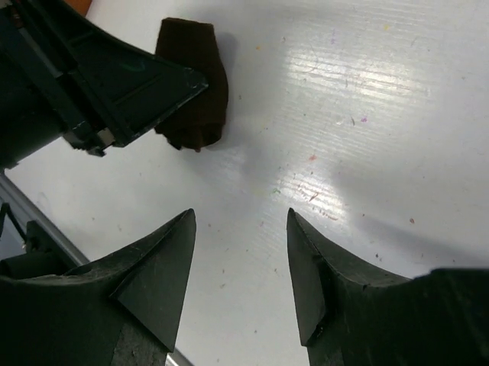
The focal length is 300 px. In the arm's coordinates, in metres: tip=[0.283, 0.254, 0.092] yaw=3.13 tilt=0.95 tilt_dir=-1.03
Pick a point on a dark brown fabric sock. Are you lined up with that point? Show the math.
Dark brown fabric sock: at (187, 43)
Spot straight below the gripper: (311, 196)
Gap right in the picture ~ -0.080 m
Gap up in the picture ~ 0.110 m
Picture right, in the arm's axes = (cos(yaw), sin(yaw)) = (cos(3.13), sin(3.13)) = (-1.000, 0.012)
Picture up, in the arm's axes = (-sin(yaw), cos(yaw)) = (-0.012, -1.000)
Move = gap right * picture right + gap up * picture up = -0.080 * (-1.000, 0.012) + 0.110 * (-0.012, -1.000) = (0.079, -0.111) m
Goal = tip + move = (0.283, 0.254) + (0.079, -0.111) = (0.362, 0.143) m
Length of the move = sqrt(0.079**2 + (-0.111)**2) = 0.136 m
Lined up (within 0.02 m)? 0.136 >= 0.02, so no
